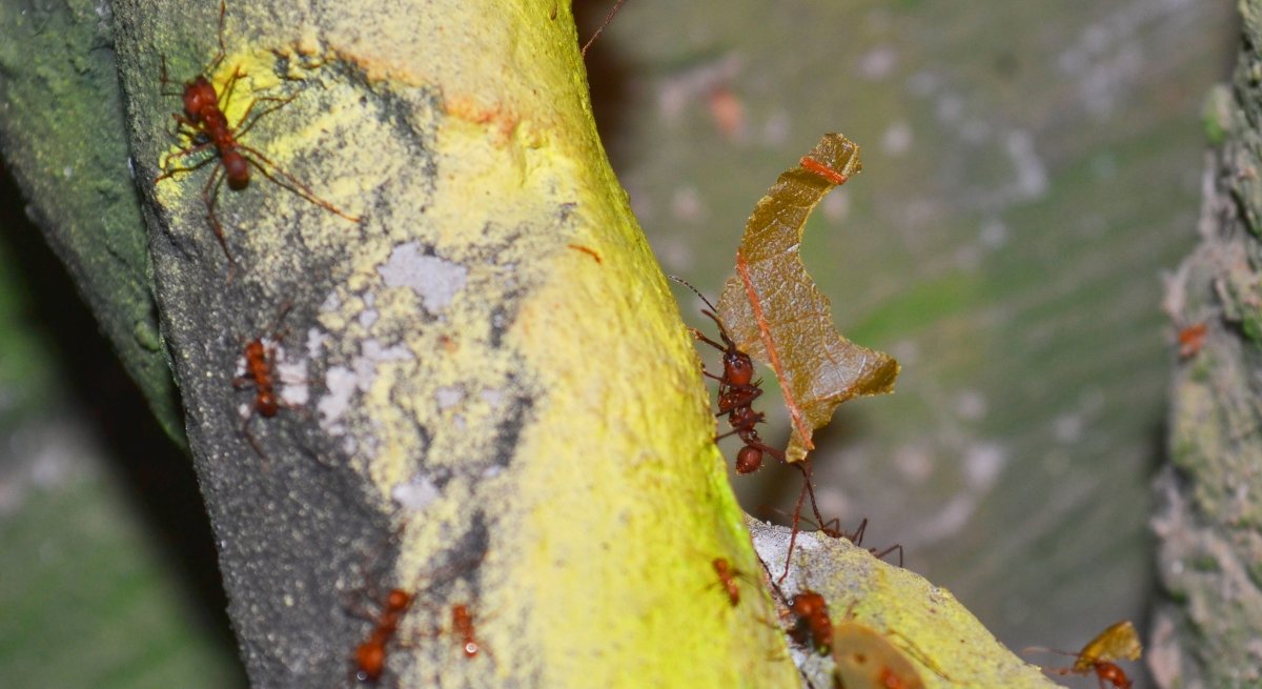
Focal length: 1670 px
The distance between the camera and the red ant at pixel (x=736, y=391) comes out to 119 mm.
The distance between the camera and the leaf fragment at pixel (x=796, y=303) comes out to 105 mm.
A grasp on the red ant at pixel (x=736, y=391) requires a jaw opening of about 3 mm.
Measured along its longest side, the red ant at pixel (x=736, y=391) is about 14 mm.
